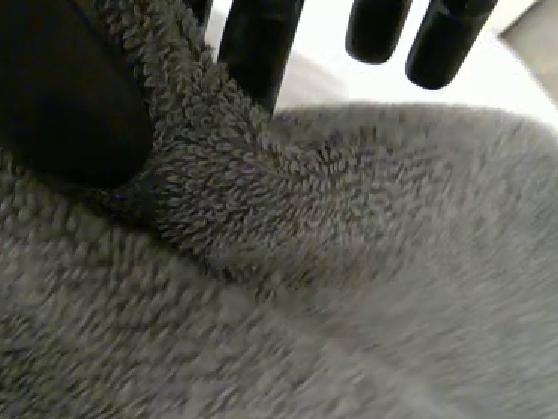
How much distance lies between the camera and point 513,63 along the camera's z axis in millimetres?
815

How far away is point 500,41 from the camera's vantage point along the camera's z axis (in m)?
0.860

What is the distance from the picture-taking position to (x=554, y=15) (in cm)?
83.8

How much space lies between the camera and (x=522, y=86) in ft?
2.492
